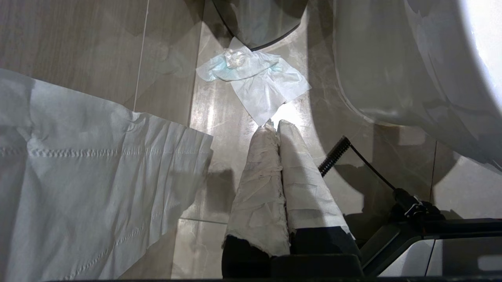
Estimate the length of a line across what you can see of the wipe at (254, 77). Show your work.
Actual size ≈ 13.6 cm
Endpoints: (238, 97), (273, 54)
Apparent size = √((273 - 238)² + (97 - 54)²) = 55 px
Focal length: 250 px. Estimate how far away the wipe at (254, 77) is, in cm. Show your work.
Distance = focal length · actual size / apparent size = 250 · 13.6 / 55 = 61.8 cm
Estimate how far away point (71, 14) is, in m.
0.230
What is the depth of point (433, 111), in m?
0.308
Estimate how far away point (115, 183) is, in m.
0.133
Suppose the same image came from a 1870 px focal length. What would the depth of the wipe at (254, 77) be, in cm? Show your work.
Distance = focal length · actual size / apparent size = 1870 · 13.6 / 55 = 462.4 cm
